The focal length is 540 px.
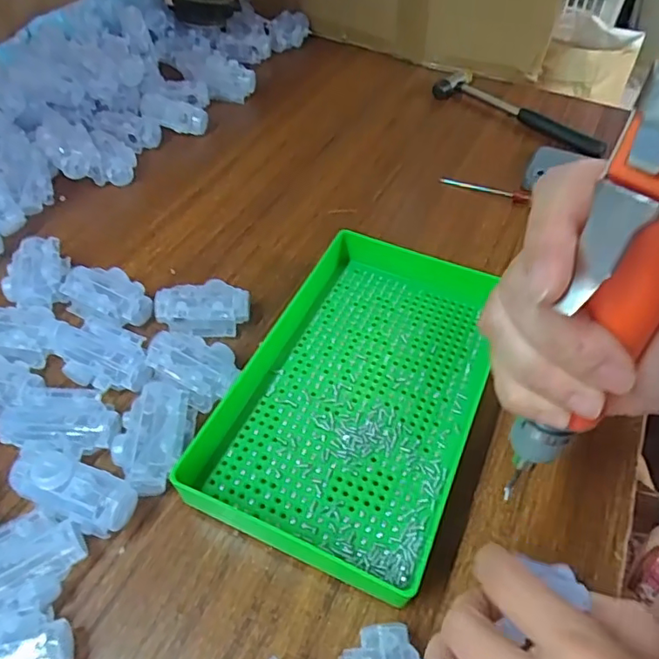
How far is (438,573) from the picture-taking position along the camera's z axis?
311 millimetres

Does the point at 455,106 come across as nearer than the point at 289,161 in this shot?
No

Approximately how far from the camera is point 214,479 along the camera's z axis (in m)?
0.337

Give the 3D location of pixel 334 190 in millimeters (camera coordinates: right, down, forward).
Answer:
(5, -139, 543)

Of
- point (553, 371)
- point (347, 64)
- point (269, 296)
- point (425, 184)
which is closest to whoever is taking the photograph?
point (553, 371)

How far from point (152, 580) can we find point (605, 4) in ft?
6.722

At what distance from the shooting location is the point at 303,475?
338 mm

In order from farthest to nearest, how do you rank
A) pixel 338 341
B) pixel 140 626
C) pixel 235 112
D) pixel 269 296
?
pixel 235 112, pixel 269 296, pixel 338 341, pixel 140 626

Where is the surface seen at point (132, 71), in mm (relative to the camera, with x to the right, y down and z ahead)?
(-216, -283, 596)

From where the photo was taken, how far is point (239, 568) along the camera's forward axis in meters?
0.313

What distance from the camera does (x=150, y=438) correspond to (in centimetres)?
33.4

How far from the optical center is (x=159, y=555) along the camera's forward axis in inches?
12.45

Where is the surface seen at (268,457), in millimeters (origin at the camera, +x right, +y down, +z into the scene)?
(-39, 81, 346)

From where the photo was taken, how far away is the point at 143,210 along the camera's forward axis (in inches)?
20.68

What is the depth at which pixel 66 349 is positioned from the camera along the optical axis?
15.24 inches

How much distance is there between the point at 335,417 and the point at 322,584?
0.336 feet

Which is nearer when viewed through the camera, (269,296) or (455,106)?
(269,296)

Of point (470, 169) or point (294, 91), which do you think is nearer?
point (470, 169)

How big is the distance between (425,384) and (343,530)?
0.388ft

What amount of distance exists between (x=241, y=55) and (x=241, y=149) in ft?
0.585

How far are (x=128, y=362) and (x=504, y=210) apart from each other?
36.9 centimetres

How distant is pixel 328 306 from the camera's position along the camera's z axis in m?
0.428

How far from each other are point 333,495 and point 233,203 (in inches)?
12.29
